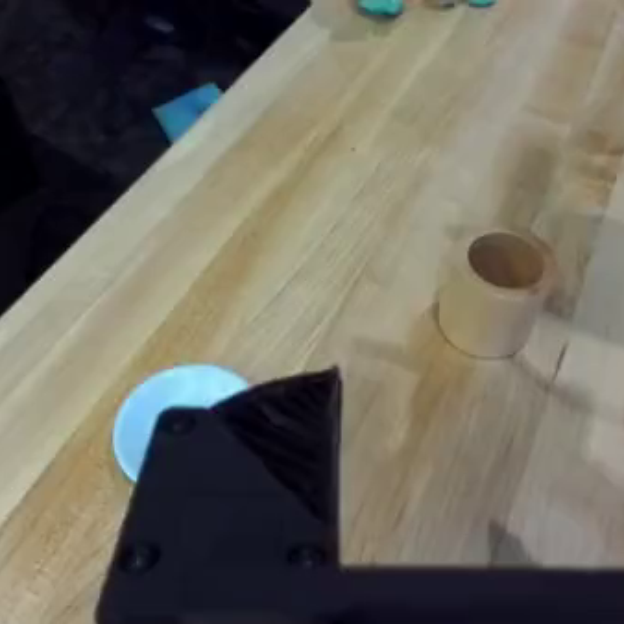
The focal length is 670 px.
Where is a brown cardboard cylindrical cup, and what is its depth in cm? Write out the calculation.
Pixel: (475, 298)
Opposite edges: (471, 355), (514, 233)
Apparent span = √((514 − 471)² + (355 − 233)²) = 129 px
Actual span ≈ 7.6 cm
Distance = focal length × actual span ÷ apparent span = 670 × 7.6 ÷ 129 = 39.5 cm
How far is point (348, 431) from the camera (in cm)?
37.5
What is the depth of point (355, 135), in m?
0.531
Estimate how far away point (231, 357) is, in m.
0.400
